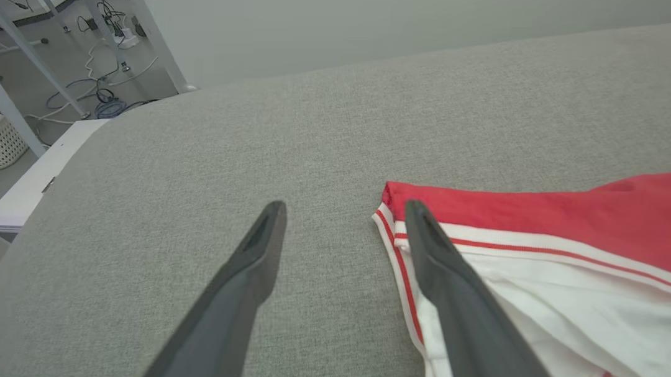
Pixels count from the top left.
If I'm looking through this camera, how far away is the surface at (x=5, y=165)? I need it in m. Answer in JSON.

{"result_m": 0.972}

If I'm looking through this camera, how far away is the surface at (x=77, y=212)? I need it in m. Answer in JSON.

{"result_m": 0.286}

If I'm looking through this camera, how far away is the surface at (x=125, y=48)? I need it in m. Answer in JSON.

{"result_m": 1.548}

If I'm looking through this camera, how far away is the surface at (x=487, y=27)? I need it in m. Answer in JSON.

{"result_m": 0.586}

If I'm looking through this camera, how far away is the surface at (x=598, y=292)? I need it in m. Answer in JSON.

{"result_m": 0.153}

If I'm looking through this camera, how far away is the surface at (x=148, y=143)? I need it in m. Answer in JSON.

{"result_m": 0.337}

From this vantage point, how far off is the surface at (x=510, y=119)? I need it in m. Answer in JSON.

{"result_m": 0.273}

